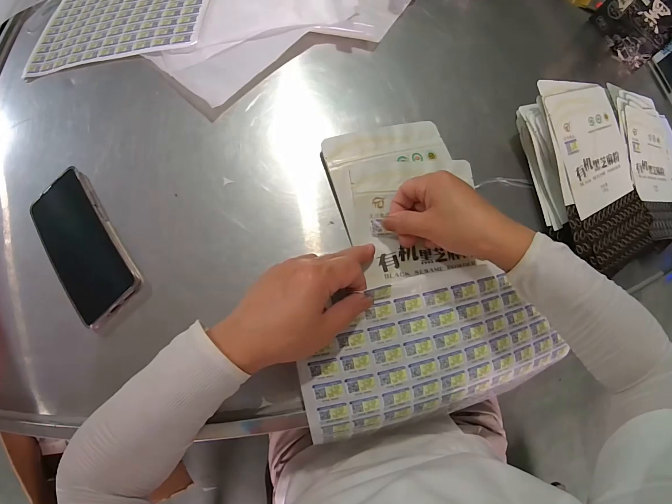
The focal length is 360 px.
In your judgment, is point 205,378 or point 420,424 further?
point 420,424

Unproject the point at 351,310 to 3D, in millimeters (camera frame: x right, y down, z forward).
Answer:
(12, 46, 273)

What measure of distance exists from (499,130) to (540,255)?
0.244 meters

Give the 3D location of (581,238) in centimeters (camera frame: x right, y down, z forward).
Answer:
(29.2, -1.2, 34.7)

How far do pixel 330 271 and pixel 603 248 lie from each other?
1.130ft

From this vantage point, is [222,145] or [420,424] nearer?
[222,145]

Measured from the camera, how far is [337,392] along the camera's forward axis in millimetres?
281

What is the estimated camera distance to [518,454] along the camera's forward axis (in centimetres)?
108.1

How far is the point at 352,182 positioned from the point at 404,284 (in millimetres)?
108

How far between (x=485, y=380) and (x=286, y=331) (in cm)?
20.4

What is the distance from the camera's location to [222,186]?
1.089ft

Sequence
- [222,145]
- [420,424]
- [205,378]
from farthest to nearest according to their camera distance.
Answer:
1. [420,424]
2. [222,145]
3. [205,378]

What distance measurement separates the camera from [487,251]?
25.4cm

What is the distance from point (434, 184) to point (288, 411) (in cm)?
23.4

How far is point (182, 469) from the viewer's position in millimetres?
718

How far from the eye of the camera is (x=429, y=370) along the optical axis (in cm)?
29.3

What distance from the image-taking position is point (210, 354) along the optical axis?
0.219 m

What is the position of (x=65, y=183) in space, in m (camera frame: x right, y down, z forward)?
(-0.296, -0.069, 0.296)

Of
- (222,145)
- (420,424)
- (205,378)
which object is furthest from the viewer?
(420,424)

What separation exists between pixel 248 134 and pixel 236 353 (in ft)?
0.744

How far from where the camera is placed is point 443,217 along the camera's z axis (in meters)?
0.275

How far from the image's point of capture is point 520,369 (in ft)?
1.034
